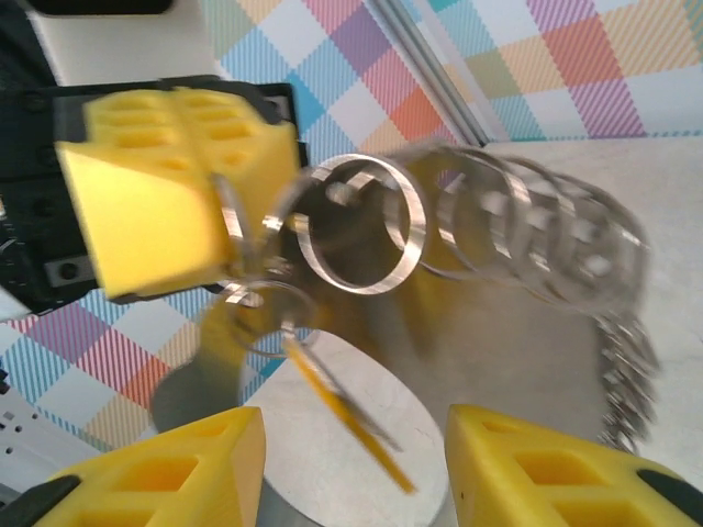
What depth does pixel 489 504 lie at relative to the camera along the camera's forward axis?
65 mm

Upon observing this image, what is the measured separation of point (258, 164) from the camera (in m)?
0.087

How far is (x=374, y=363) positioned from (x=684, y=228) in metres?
0.391

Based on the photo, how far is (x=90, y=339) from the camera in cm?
70.6

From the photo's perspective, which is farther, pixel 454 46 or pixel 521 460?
pixel 454 46

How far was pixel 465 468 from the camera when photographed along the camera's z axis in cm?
7.8

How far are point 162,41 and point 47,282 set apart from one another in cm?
8.8

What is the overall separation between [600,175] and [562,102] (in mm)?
149

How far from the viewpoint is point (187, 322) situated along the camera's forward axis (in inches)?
29.84

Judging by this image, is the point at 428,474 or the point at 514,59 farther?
the point at 514,59

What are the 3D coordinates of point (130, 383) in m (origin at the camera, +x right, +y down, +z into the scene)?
(-0.376, 0.207, 0.747)

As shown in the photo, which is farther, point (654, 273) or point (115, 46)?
point (654, 273)

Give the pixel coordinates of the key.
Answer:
(343, 412)

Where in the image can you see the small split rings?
[363,225]

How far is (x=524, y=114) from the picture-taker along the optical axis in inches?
28.79

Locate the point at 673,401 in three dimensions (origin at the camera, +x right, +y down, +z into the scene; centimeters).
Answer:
(25.6, 10.7, 33.4)

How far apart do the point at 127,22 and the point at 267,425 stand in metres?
0.637

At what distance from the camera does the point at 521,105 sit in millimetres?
722

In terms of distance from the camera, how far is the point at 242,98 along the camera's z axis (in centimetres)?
11.9
